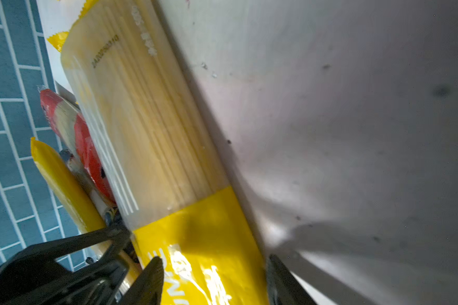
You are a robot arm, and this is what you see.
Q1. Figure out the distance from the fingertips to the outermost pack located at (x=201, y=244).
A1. 0.4 in

